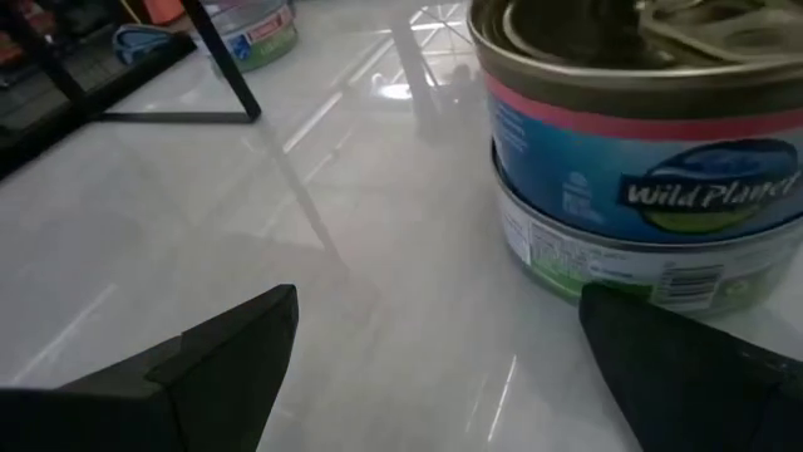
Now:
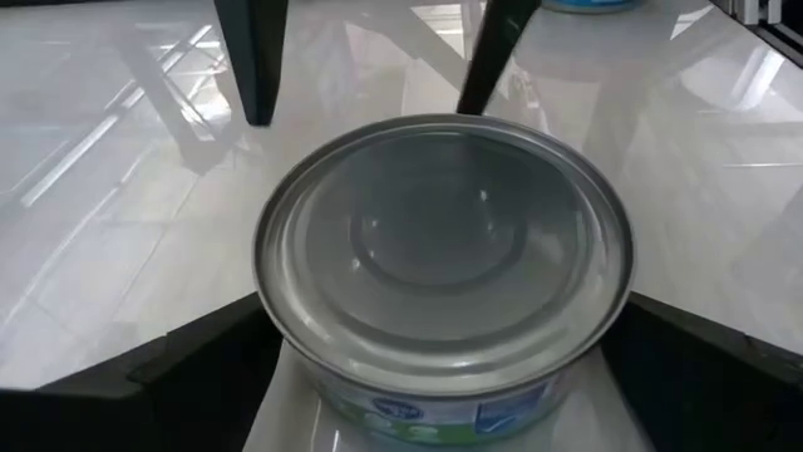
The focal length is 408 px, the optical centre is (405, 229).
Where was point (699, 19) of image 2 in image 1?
out of view
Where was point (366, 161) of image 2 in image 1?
out of view
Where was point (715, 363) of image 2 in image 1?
on the gripper
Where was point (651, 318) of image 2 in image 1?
on the gripper
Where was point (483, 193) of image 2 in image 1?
out of view
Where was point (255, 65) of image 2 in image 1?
moved
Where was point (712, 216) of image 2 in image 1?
out of view
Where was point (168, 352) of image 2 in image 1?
on the gripper
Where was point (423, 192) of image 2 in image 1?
out of view
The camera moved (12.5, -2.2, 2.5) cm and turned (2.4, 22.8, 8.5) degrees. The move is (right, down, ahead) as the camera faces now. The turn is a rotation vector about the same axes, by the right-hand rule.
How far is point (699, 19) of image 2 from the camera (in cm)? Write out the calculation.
In image 1: out of view, so can't triangulate
Depth ≈ 24.5 cm
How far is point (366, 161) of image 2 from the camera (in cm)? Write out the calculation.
In image 1: out of view, so can't triangulate
Depth ≈ 10.4 cm
